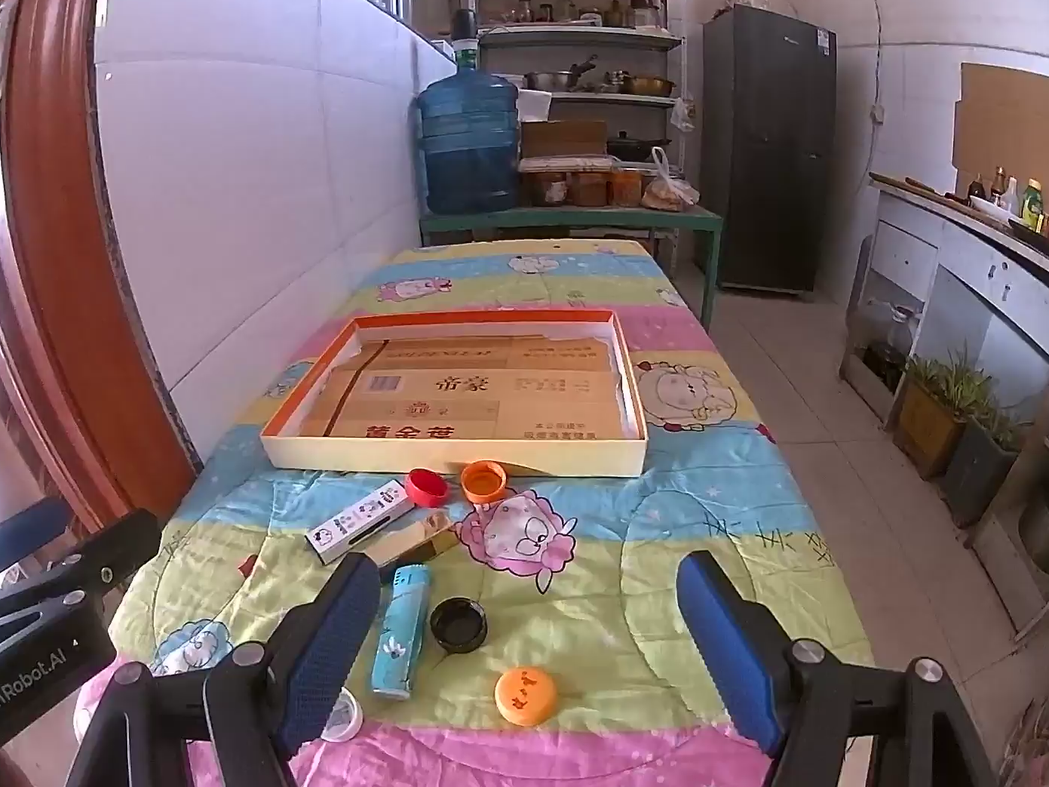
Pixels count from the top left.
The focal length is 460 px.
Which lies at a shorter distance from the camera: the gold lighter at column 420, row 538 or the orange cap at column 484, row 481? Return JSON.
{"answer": "gold lighter"}
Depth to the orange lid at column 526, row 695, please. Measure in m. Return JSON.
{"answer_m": 0.196}
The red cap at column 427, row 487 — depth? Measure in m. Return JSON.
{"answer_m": 0.305}
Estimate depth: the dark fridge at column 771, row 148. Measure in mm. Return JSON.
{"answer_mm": 1648}
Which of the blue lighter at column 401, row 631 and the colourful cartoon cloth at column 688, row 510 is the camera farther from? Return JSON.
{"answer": "colourful cartoon cloth"}
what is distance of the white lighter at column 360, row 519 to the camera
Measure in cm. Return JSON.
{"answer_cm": 29.1}
